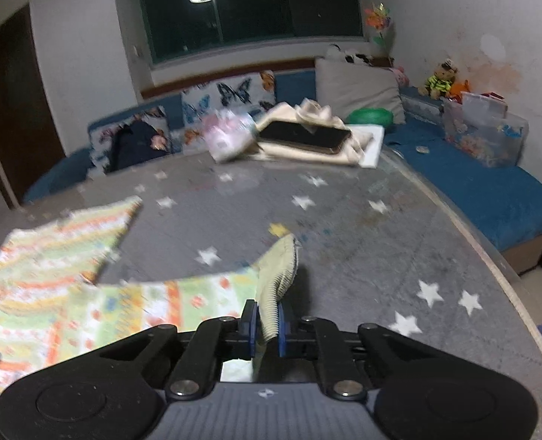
Could you check if the plastic box at pixel (487,133) is closer to the camera than 50 cm?
1) Yes
2) No
2)
quick q: point (235,170) farther from cam than point (400,258)?
1) No
2) Yes
2)
Using depth, how far is the plastic box at pixel (487,133) from point (235,170)?
1) 47.0 cm
2) 120.8 cm
3) 75.3 cm
2)
What distance separates point (183,86) from the camera?
1) 192.0 cm
2) 505.0 cm
3) 311.4 cm
1)
What's the camera depth reading for point (97,239)?
1) 31.7 cm
2) 20.2 cm
3) 8.2 cm
4) 12.9 cm
1)
how far away is point (332,154) from the camera in this shot
1) 62.5 cm
2) 40.9 cm
2)
Estimate the true distance between point (400,258) and point (332,154).
1) 35.0 cm
2) 22.9 cm
2)
